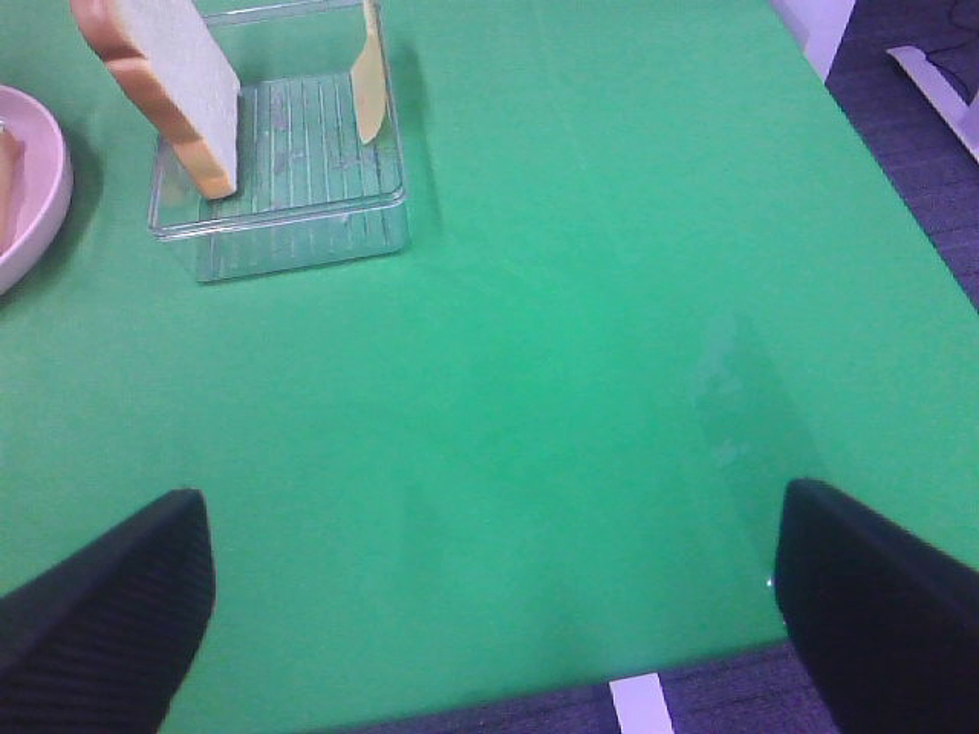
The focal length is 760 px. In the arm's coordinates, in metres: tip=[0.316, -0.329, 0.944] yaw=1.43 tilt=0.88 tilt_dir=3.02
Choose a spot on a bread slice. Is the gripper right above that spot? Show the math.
Bread slice: at (155, 45)
Where the gripper would land: (486, 679)
Gap right in the picture ≈ -0.168 m
Gap up in the picture ≈ 0.290 m
Picture right, in the arm's axes = (cos(yaw), sin(yaw)) = (cos(1.43), sin(1.43)) = (0.140, 0.990)
Picture up, in the arm's axes = (-sin(yaw), cos(yaw)) = (-0.990, 0.140)
Move = gap right · picture right + gap up · picture up = -0.168 · (0.140, 0.990) + 0.290 · (-0.990, 0.140) = (-0.311, -0.126) m
New position = tip + move = (0.316, -0.329) + (-0.311, -0.126) = (0.005, -0.455) m
Distance to move = √((-0.311)² + (-0.126)²) = 0.336 m
Lined up (within 0.02 m)? 0.336 ≥ 0.02, so no
